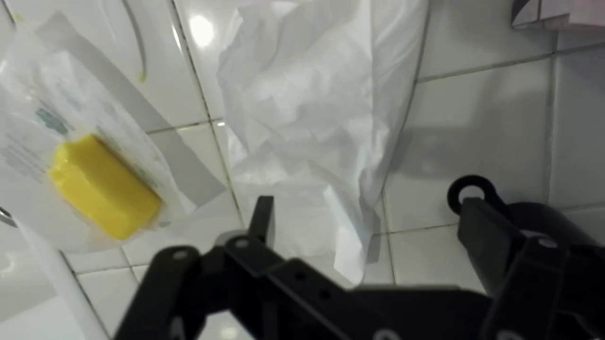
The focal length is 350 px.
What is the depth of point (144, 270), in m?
0.307
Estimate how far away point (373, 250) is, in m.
0.277
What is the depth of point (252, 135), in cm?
24.4
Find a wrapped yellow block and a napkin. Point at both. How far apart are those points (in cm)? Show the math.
Wrapped yellow block: at (106, 187), depth ≈ 24.1 cm
Napkin: at (307, 108), depth ≈ 22.6 cm
Difference across the image ≈ 14.9 cm
Depth difference = 24.1 - 22.6 = 1.5 cm
Straight-line distance = √(difference across the image² + depth difference²) = √(14.9² + 1.5²) = 15.0 cm
